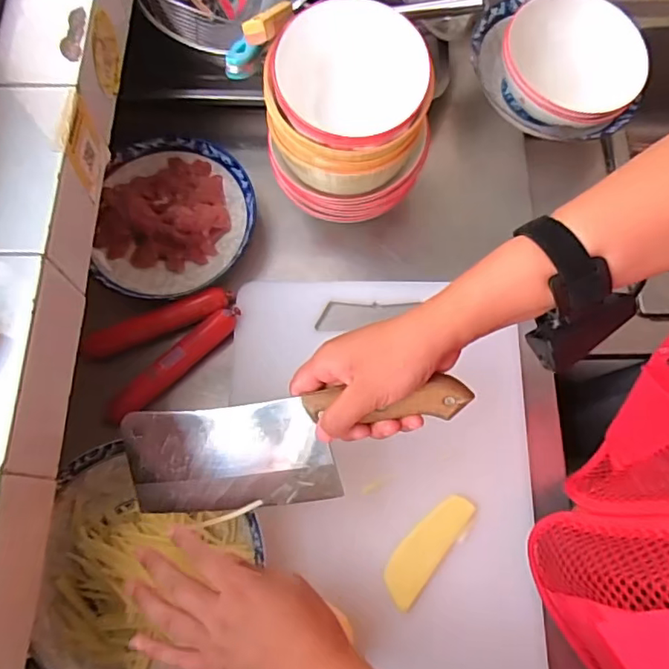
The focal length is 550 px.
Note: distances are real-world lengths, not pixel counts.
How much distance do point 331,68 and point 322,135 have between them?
0.276 ft

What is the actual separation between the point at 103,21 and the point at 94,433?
15.27 inches

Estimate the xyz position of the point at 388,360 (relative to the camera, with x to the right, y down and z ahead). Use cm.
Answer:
(3.5, 1.7, 35.9)

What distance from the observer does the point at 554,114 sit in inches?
23.33

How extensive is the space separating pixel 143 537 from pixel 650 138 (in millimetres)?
899

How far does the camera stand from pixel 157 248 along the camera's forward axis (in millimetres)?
600

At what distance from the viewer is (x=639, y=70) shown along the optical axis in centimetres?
58.1

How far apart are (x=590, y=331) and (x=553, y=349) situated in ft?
0.088

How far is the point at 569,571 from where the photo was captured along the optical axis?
16.16 inches

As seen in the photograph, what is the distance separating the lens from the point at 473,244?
64.0 cm

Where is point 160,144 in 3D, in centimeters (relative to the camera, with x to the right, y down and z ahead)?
(-19.7, -21.6, 62.6)

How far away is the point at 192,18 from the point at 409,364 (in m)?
0.461

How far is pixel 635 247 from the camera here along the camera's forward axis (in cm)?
33.0

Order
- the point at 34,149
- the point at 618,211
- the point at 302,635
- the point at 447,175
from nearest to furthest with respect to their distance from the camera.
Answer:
the point at 618,211 → the point at 302,635 → the point at 34,149 → the point at 447,175

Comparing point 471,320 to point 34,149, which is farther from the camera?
point 34,149

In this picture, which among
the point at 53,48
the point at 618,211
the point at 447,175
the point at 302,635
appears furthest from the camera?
the point at 447,175

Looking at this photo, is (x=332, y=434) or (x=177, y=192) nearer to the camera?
(x=332, y=434)

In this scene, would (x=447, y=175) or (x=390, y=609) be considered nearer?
(x=390, y=609)

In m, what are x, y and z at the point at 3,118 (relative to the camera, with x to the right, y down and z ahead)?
(-0.339, -0.221, 0.564)

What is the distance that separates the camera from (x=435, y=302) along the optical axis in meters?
0.354

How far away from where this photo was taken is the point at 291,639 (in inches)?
14.59

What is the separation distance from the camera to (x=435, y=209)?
66.8 cm

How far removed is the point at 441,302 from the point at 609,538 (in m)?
0.218
